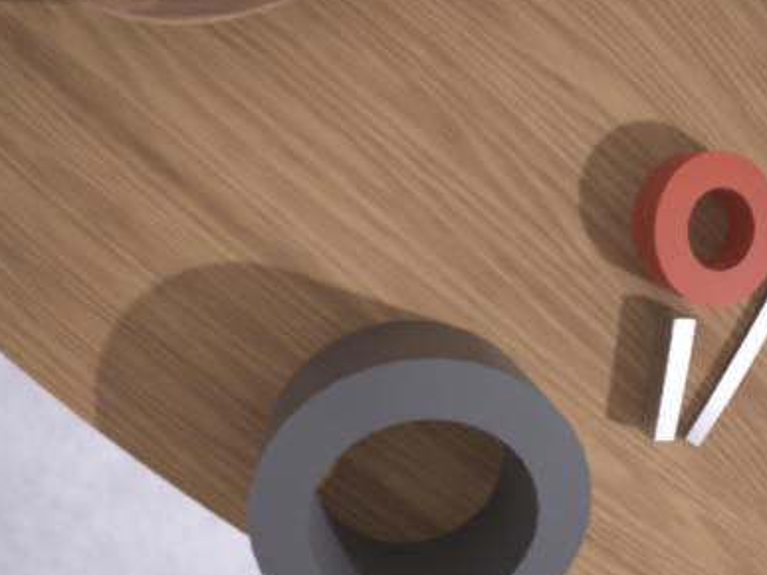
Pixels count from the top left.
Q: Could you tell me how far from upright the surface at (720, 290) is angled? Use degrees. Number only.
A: 90
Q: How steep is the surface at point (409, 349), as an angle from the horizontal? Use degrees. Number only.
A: 89
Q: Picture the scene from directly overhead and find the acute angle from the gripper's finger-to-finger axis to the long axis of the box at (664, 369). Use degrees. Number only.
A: 85
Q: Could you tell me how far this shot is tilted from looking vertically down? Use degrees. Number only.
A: 11
